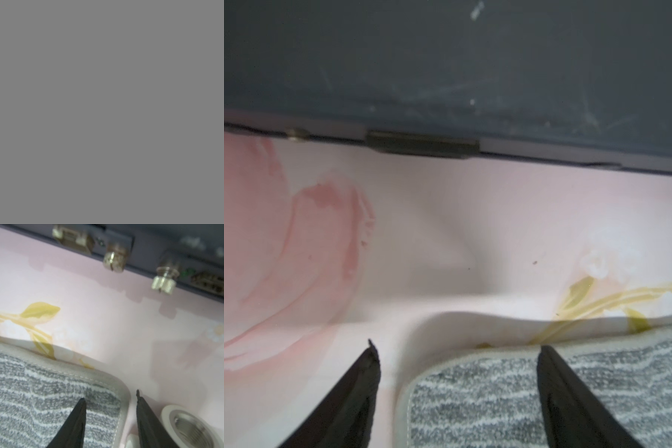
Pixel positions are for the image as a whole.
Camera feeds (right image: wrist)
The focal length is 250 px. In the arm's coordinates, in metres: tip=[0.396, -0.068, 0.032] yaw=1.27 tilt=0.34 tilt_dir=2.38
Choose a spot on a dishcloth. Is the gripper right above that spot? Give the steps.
Dishcloth: pixel (648, 388)
Where the gripper would land: (452, 324)
Gap right in the image ≈ 0.111 m
Gap up in the image ≈ -0.047 m
Image right, in the arm's axes = (cos(yaw), sin(yaw)) = (cos(1.27), sin(1.27)) = (0.296, 0.955)
Image up, in the arm's axes = (-sin(yaw), cos(yaw)) = (-0.955, 0.296)
Move = gap right · image right + gap up · image up = 0.111 · (0.296, 0.955) + (-0.047) · (-0.955, 0.296) = (0.078, 0.092) m
Target = tip + move = (0.396, -0.068) + (0.078, 0.092) = (0.474, 0.024) m
Length of the move = √(0.078² + 0.092²) = 0.121 m
Lined up (within 0.02 m)? 0.121 ≥ 0.02, so no
